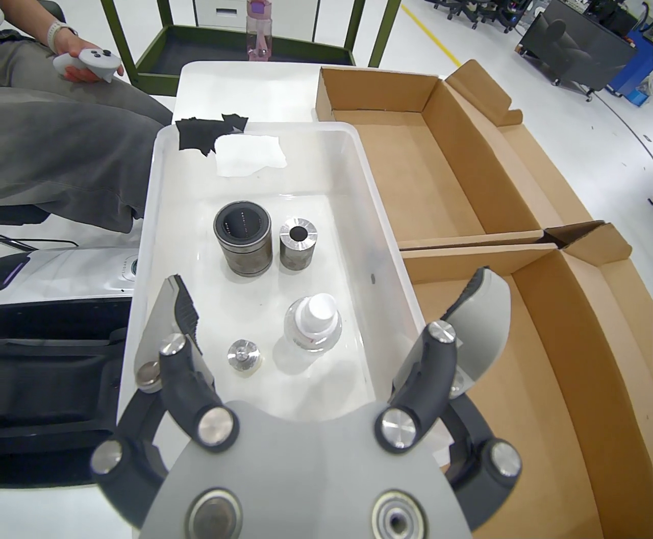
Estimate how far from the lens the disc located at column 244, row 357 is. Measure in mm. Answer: about 196 mm
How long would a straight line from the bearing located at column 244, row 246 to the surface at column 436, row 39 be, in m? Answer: about 3.339 m
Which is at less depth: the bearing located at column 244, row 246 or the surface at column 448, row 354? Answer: the surface at column 448, row 354
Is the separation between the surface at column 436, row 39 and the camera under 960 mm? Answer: nope
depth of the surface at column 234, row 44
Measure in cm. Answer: about 83.6 cm
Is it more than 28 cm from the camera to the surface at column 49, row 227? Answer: yep
